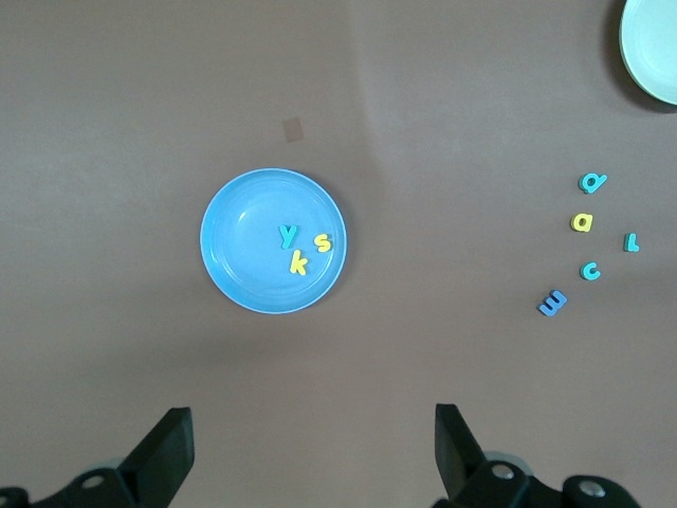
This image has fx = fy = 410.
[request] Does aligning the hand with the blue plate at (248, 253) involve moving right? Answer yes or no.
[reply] No.
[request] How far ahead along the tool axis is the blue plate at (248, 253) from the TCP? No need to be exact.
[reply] ~41 cm.
